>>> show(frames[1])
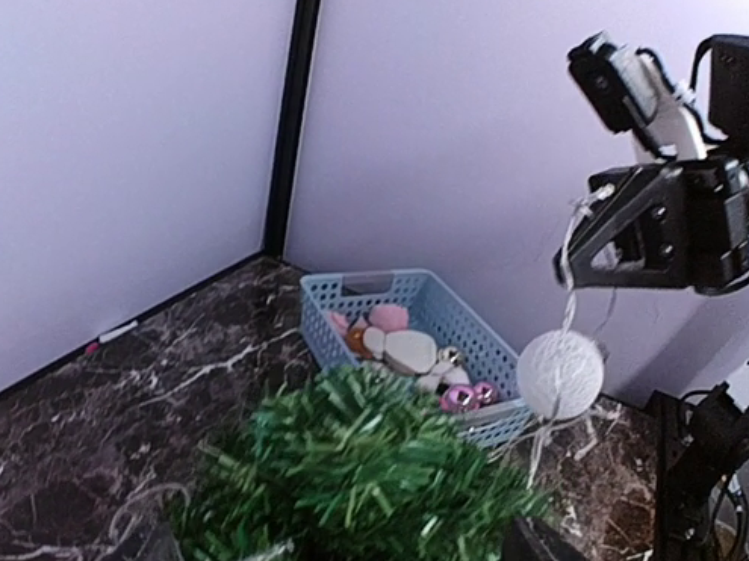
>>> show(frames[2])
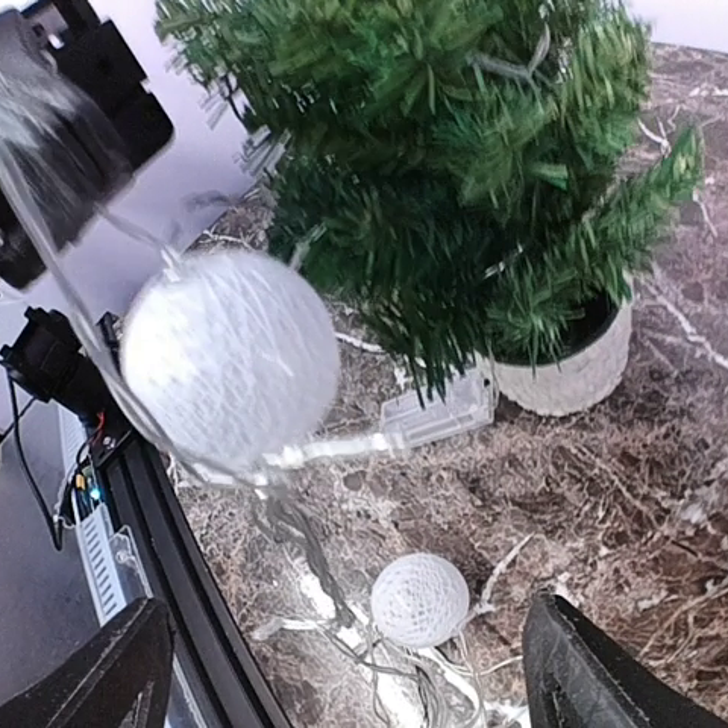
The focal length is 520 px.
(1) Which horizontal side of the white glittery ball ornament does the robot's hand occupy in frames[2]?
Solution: right
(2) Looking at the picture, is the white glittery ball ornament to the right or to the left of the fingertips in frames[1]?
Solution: right
